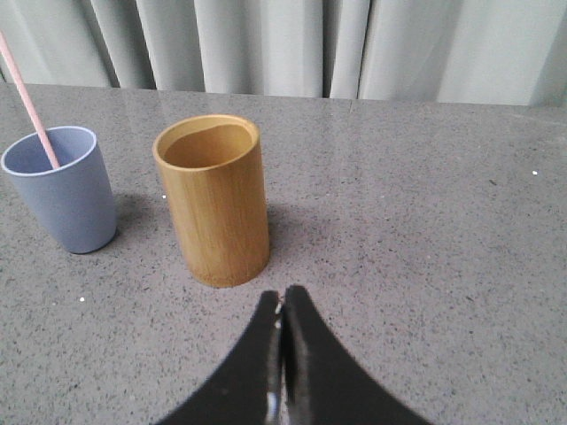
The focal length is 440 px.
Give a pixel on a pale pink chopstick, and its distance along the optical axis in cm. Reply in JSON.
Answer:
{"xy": [28, 105], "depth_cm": 38.6}

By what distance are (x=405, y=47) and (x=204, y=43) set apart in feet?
0.950

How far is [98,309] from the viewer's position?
371mm

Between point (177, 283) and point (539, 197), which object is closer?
point (177, 283)

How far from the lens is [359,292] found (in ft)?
1.219

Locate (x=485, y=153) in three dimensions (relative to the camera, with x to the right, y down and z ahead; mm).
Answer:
(243, -58, 524)

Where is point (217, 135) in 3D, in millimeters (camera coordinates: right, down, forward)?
(-53, -57, 366)

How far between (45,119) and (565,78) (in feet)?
2.414

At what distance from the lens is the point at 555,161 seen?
0.504 meters

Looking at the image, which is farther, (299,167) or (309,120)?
(309,120)

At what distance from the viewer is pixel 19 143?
1.268 ft

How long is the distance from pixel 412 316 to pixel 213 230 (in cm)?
17.2

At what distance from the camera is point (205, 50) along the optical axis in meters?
0.658

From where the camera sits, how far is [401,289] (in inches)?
14.69

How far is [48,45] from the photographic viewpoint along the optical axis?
0.689 metres

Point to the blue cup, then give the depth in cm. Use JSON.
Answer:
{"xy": [62, 188], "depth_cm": 35.9}

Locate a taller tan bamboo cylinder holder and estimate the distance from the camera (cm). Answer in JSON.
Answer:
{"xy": [213, 199], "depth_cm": 31.6}

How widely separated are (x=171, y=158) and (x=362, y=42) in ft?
1.238

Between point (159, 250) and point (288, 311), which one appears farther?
point (159, 250)

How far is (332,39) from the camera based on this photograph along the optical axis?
2.038ft
